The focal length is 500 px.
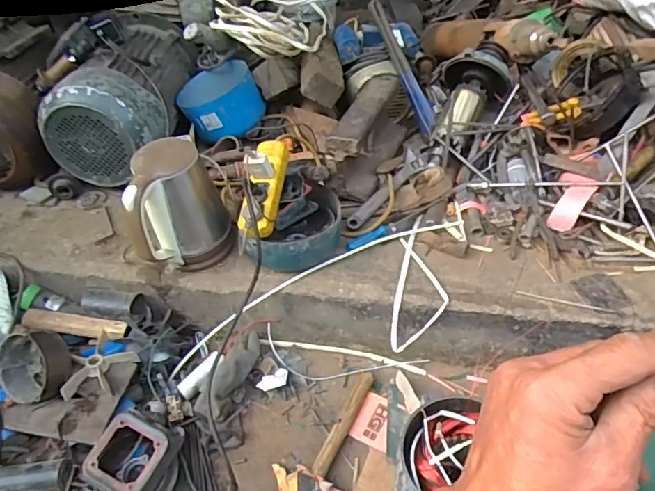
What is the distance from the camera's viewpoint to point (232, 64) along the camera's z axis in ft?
4.310

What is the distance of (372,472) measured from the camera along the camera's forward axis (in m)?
0.840

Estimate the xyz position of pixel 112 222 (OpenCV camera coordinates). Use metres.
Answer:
(-0.471, -0.051, 1.099)

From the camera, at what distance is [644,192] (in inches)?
37.79

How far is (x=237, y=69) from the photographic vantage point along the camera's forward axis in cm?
129.7

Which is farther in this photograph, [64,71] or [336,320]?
[64,71]

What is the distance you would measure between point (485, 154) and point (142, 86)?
30.59 inches

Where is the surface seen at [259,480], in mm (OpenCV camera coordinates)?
(-115, 396, 847)

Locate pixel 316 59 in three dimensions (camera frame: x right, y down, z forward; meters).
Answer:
(-0.027, -0.455, 1.227)

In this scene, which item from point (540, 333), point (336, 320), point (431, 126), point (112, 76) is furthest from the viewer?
point (431, 126)

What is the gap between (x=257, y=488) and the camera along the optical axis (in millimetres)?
839

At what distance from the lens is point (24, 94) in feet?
3.714

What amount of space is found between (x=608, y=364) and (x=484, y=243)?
2.554ft

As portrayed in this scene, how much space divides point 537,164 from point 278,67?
641 mm

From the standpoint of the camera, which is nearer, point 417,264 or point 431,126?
point 417,264

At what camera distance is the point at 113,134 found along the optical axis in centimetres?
105.9

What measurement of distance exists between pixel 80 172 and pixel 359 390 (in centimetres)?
78.8

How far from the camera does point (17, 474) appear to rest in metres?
0.804

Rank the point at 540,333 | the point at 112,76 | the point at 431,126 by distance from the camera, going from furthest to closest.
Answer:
the point at 431,126 > the point at 112,76 > the point at 540,333

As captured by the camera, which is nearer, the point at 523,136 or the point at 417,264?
the point at 417,264

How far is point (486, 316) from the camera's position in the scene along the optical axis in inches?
34.52

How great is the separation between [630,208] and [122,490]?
1004 millimetres

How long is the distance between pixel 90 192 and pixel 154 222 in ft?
1.205
